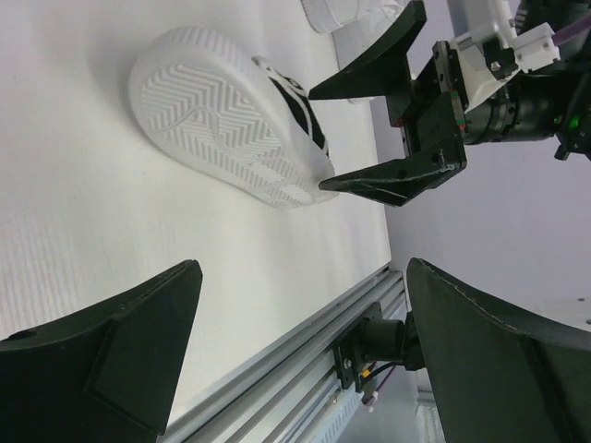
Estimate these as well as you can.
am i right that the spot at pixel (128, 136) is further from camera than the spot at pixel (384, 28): No.
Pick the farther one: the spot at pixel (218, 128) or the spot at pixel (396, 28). The spot at pixel (396, 28).
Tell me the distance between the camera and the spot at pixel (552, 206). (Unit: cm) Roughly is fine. About 69 cm.
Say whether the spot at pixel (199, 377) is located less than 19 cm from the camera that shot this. No.
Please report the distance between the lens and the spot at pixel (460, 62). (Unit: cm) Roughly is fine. About 26 cm.
